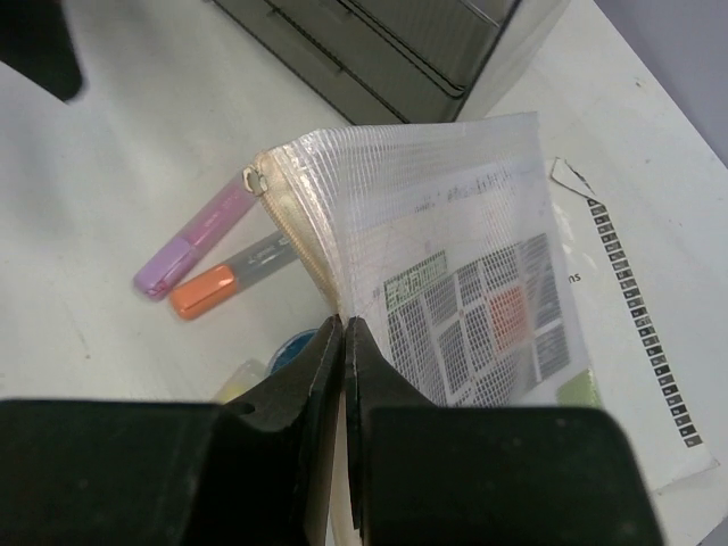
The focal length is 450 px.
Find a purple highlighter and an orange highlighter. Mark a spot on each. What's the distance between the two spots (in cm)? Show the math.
Purple highlighter: pixel (193, 243), depth ≈ 31.3 cm
Orange highlighter: pixel (223, 279), depth ≈ 30.7 cm
Difference across the image ≈ 3.4 cm
Depth difference = 31.3 - 30.7 = 0.6 cm
Distance = sqrt(difference across the image^2 + depth difference^2) = sqrt(3.4^2 + 0.6^2) = 3.5 cm
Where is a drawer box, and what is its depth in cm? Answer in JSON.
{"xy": [398, 46], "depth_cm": 26.4}
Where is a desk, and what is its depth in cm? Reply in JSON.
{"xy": [114, 148], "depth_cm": 33.8}
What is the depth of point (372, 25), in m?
0.27
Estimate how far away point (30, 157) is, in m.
0.33
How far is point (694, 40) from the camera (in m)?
0.39
